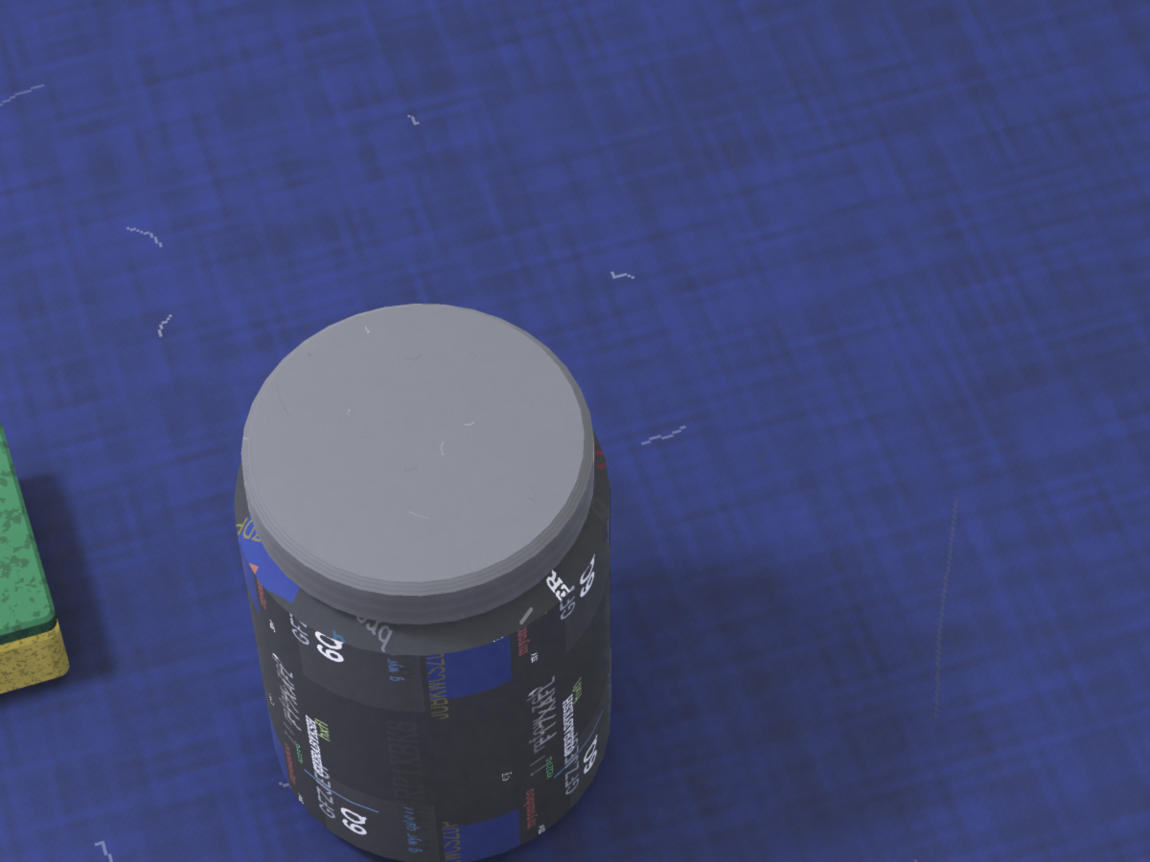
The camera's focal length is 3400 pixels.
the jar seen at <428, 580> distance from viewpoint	0.675 m.
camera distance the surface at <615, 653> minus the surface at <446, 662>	0.111 m.
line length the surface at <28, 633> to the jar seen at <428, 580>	0.143 m.
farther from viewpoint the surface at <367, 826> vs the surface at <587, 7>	The surface at <587, 7>.
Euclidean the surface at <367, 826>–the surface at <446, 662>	0.079 m.
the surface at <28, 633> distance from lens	0.779 m.
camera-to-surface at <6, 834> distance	0.777 m.
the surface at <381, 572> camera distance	0.676 m.
